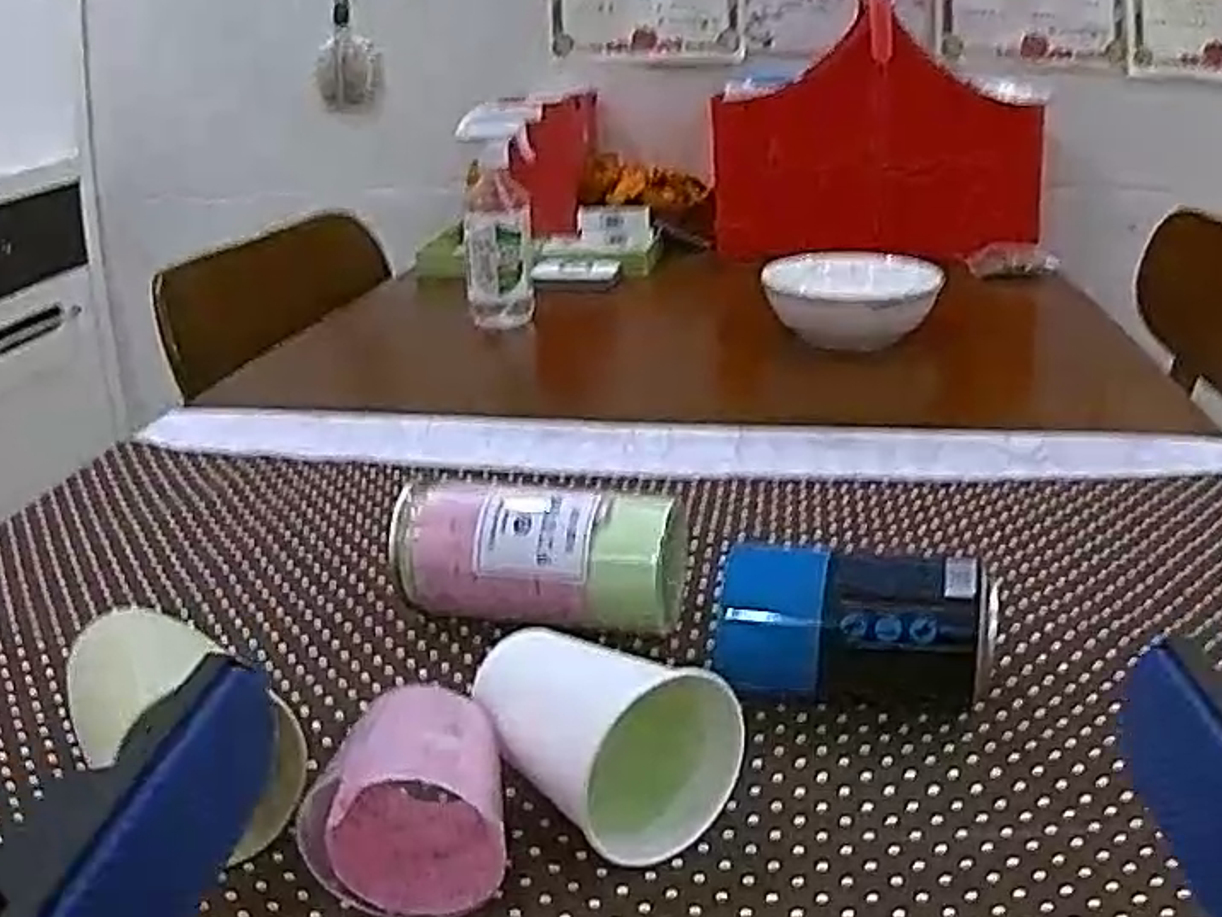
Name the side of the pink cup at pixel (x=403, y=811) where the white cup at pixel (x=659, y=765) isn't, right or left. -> left
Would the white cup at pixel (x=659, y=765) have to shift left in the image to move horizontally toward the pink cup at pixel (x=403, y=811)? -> yes
